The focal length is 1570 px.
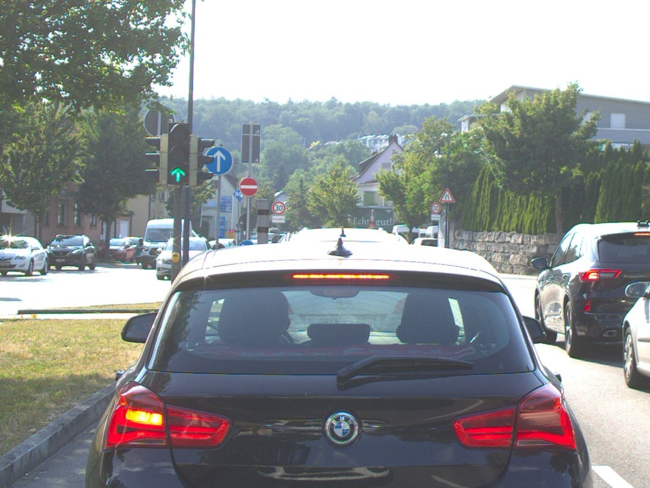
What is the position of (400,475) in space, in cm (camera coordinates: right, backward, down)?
(24, -489, 72)

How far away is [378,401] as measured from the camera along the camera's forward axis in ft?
16.0

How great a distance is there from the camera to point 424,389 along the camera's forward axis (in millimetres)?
4925

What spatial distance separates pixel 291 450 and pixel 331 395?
0.30 m

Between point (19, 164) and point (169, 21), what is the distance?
58.8m

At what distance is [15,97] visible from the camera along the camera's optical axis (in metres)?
16.5

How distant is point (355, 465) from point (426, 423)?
0.25 meters

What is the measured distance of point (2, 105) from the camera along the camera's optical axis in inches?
631

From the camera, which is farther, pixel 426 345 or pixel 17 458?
pixel 17 458

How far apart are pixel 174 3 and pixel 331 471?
41.8 feet

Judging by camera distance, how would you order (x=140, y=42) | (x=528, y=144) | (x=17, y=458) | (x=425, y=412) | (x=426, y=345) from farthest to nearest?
(x=528, y=144) > (x=140, y=42) > (x=17, y=458) > (x=426, y=345) > (x=425, y=412)

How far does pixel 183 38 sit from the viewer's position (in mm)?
16922

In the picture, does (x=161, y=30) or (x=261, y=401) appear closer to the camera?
(x=261, y=401)

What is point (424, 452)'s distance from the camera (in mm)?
4886

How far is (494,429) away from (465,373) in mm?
389

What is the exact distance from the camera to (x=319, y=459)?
16.1ft

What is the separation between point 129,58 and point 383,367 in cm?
1344

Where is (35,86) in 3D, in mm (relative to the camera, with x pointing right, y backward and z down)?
(-2942, -16022, -1587)

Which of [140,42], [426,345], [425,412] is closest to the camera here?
[425,412]

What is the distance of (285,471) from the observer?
488cm

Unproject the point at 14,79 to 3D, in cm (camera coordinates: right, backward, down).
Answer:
(-307, -1559, -162)

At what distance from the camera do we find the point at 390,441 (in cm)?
487

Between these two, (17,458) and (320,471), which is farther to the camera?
(17,458)
